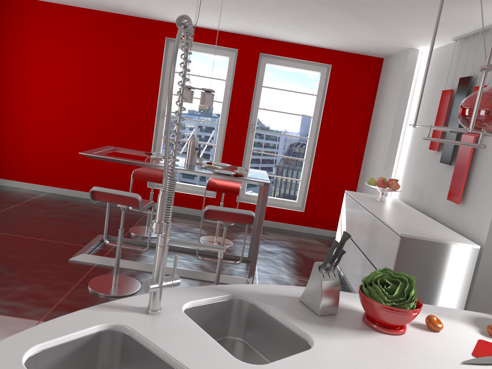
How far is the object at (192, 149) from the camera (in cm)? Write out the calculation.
Edges: (193, 134), (190, 168)
Physical span: about 32.1 cm
Span in the image = sqrt((193 - 190)^2 + (168 - 134)^2) = 34 px
Focal length: about 430 px
Distance from the camera = focal length * physical span / span in the image = 430 * 32.1 / 34 = 406.0 cm
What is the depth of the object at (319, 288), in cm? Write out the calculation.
Edges: (319, 262), (319, 315)
Physical span: about 20.7 cm
Span in the image = 315 - 262 = 53 px
Distance from the camera = focal length * physical span / span in the image = 430 * 20.7 / 53 = 167.9 cm
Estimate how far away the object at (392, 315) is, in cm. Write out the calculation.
Edges: (358, 292), (422, 306)
Physical span: about 24.4 cm
Span in the image = sqrt((422 - 358)^2 + (306 - 292)^2) = 66 px
Distance from the camera = focal length * physical span / span in the image = 430 * 24.4 / 66 = 159.0 cm
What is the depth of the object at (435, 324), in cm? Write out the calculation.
Edges: (427, 316), (440, 330)
Physical span: about 7.5 cm
Span in the image = sqrt((440 - 427)^2 + (330 - 316)^2) = 19 px
Distance from the camera = focal length * physical span / span in the image = 430 * 7.5 / 19 = 169.7 cm
